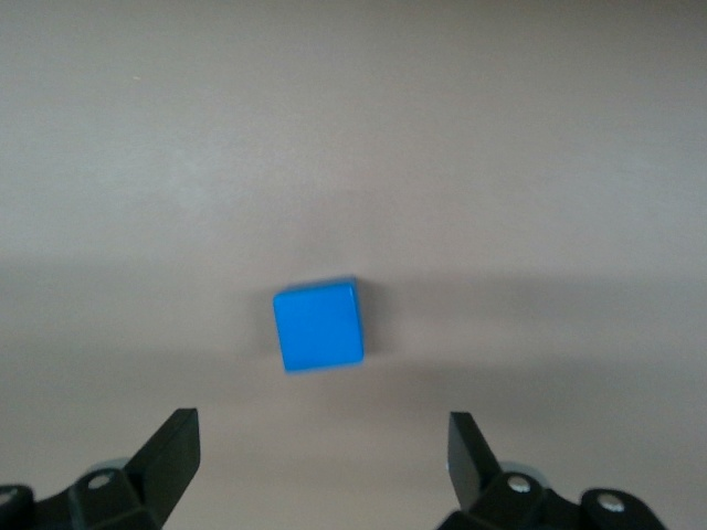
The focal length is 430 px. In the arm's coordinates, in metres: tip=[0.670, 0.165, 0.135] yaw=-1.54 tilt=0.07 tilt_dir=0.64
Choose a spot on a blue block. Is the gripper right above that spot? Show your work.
Blue block: pixel (317, 317)
Where the gripper would land: (343, 356)
Offset right in the image ~ -0.015 m
Offset up in the image ~ 0.024 m
Image right, in the arm's axes = (cos(yaw), sin(yaw)) = (cos(-1.54), sin(-1.54)) = (0.031, -1.000)
Image up, in the arm's axes = (-sin(yaw), cos(yaw)) = (1.000, 0.031)
Move = offset right * image right + offset up * image up = -0.015 * (0.031, -1.000) + 0.024 * (1.000, 0.031) = (0.024, 0.016) m
Goal = tip + move = (0.670, 0.165) + (0.024, 0.016) = (0.694, 0.181) m
Length of the move = sqrt(0.024**2 + 0.016**2) = 0.029 m
Lined up (within 0.02 m)? 0.029 >= 0.02, so no
